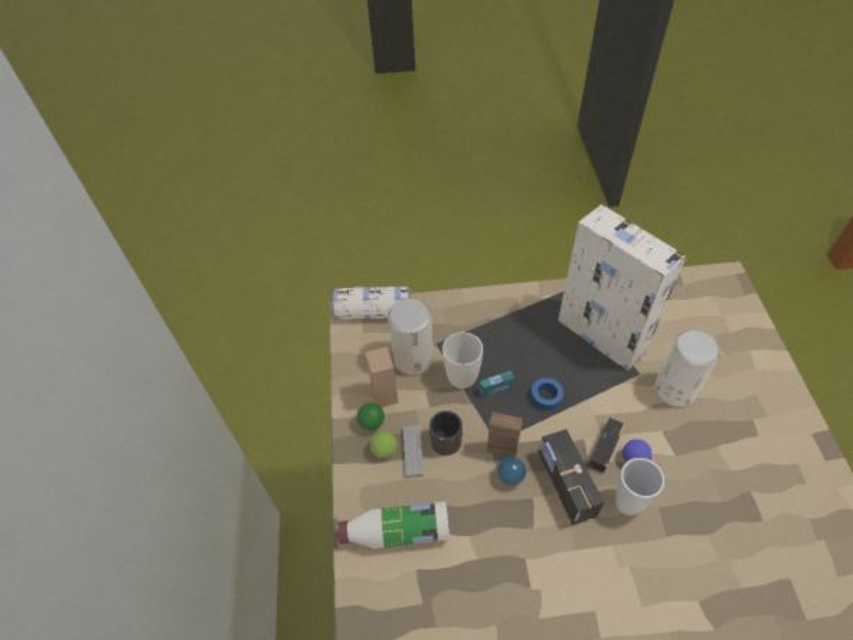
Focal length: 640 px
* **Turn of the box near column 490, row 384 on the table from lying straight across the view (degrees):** 21
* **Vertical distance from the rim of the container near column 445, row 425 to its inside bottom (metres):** 0.046
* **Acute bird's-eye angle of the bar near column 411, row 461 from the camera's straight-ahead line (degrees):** 1
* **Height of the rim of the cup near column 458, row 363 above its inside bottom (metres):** 0.071
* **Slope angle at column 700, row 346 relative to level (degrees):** 0
